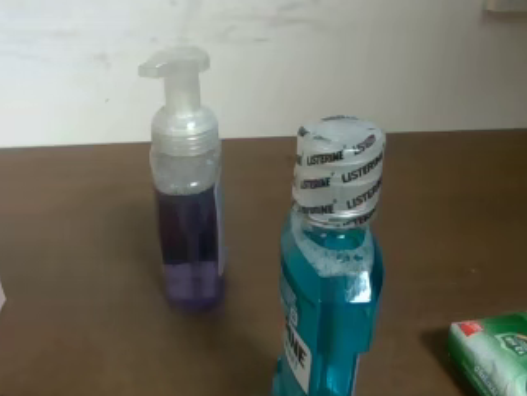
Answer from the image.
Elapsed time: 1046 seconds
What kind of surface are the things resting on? A brown tabletop
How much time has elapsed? 1046 seconds
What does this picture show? A pump bottle of purple liquid, a bottle of blue Listerine and part of a green packet sit on a brown surface in front of a pale wall.
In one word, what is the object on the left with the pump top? Dispenser
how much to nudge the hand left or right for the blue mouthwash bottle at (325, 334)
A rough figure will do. 3 cm to the right
